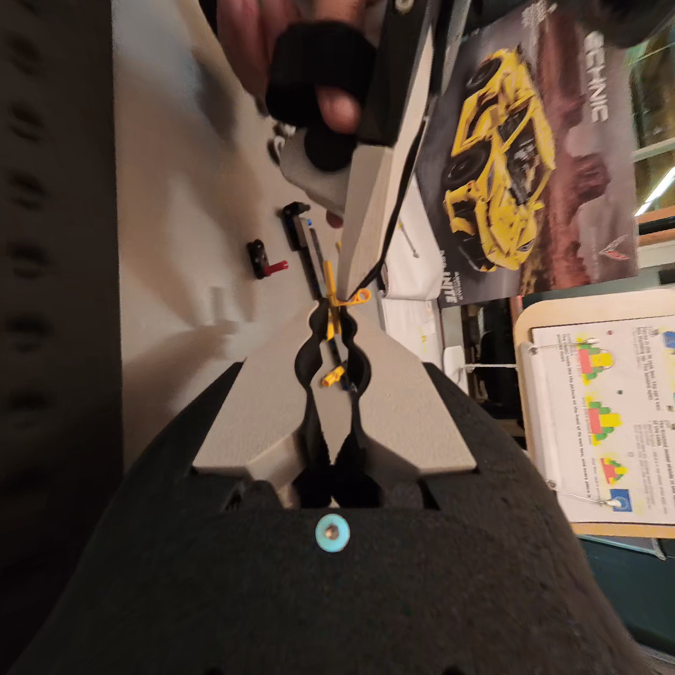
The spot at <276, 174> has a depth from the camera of 20.5 cm.
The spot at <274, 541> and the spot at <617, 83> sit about 58.1 cm from each other.
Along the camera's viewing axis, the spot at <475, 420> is 7.5 cm out.
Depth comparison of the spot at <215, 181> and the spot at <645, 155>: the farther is the spot at <645, 155>.
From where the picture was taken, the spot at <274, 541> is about 4.8 cm away.
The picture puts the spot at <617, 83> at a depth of 34.9 cm.
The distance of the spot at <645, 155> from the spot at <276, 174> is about 443.0 cm.
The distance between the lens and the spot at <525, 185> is 41.6 cm.
